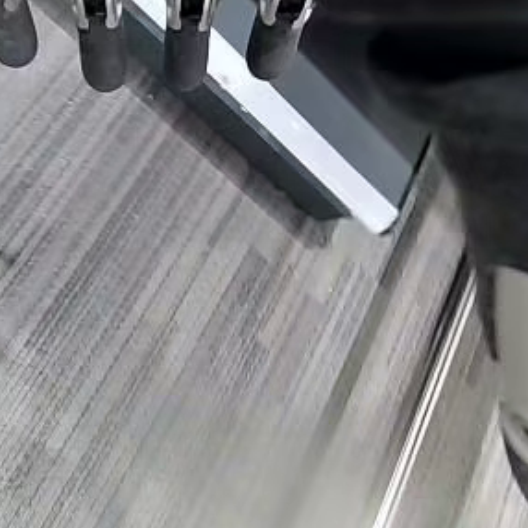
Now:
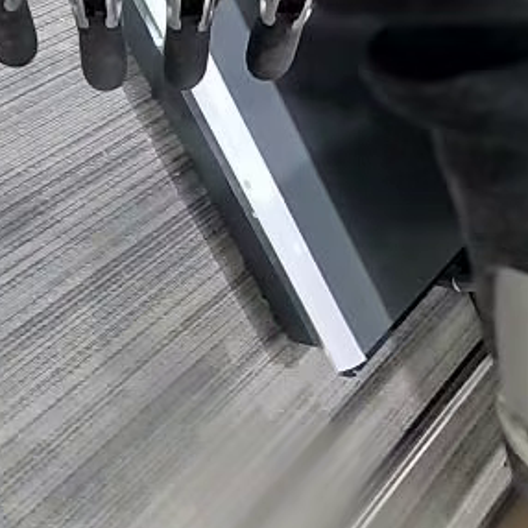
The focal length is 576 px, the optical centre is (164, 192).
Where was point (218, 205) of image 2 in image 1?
[207, 117]
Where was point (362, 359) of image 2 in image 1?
[395, 213]
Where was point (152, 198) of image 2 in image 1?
[134, 131]
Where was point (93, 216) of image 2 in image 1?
[83, 171]
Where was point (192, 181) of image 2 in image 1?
[170, 100]
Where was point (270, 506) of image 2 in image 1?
[349, 380]
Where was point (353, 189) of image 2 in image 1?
[334, 49]
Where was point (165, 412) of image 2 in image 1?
[221, 331]
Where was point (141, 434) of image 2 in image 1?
[206, 360]
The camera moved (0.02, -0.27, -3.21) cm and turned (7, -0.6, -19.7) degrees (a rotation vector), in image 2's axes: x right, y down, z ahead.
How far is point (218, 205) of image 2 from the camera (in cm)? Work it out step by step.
Match in image 1: (207, 117)
Lens distortion: small
With the camera's turn undone = (207, 117) rotated by (-7, 0.6, 19.7) degrees = (223, 206)
Shift in x = 223 - 218 = 5 px, too small to triangulate
Depth by eye ≈ 66.5 cm
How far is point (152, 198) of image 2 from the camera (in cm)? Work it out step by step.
Match in image 1: (134, 131)
Lens distortion: small
With the camera's turn undone = (134, 131) rotated by (-7, 0.6, 19.7) degrees = (150, 195)
Shift in y = 195 - 198 = -3 px, too small to triangulate
Depth by eye ≈ 65.3 cm
